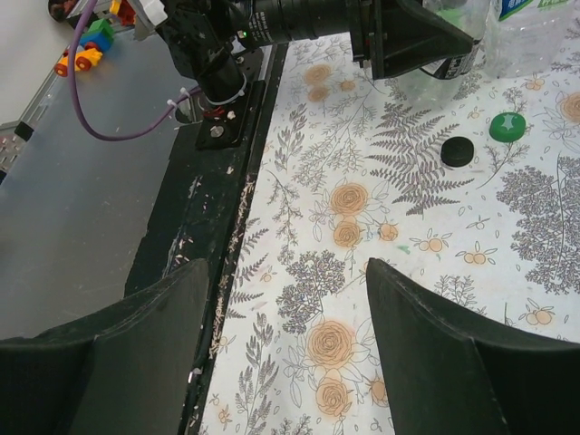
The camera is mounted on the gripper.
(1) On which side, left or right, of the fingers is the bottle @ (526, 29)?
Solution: Right.
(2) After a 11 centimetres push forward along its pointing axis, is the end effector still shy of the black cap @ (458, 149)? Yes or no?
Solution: Yes.
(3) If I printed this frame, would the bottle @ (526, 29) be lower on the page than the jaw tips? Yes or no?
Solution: No.
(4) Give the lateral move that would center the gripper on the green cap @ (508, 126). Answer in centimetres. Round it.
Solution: Right by 21 centimetres.
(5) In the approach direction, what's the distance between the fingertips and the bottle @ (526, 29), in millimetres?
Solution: 268 millimetres.
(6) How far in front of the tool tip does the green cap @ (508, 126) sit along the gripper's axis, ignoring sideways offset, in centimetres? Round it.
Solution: 20 centimetres.
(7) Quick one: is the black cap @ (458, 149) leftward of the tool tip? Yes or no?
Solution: No.
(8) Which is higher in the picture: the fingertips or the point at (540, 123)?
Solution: The point at (540, 123).
